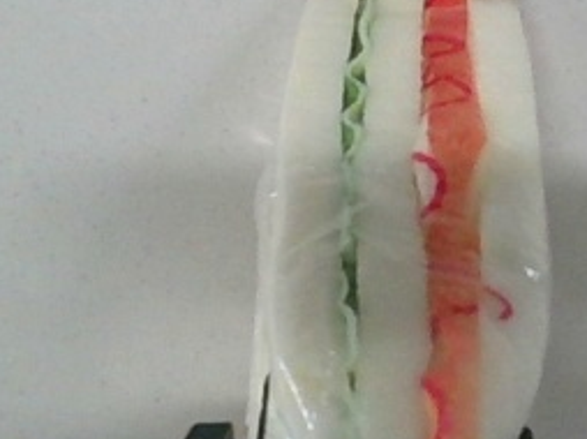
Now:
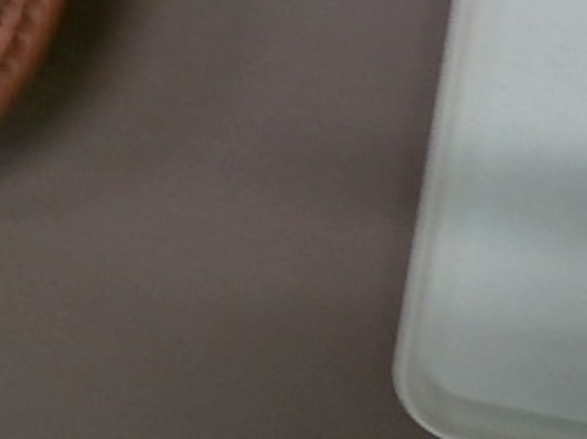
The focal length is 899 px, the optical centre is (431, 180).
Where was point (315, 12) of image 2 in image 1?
out of view
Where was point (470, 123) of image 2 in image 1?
out of view
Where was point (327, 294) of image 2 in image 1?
out of view
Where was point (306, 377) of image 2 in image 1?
out of view
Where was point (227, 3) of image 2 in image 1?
out of view
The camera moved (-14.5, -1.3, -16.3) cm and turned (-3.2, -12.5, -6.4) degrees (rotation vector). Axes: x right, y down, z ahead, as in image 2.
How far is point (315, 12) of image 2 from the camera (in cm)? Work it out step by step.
Same point in image 1: out of view, so can't triangulate
Depth: about 39.3 cm
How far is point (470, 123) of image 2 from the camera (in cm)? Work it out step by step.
Same point in image 1: out of view, so can't triangulate
Depth: about 39.2 cm
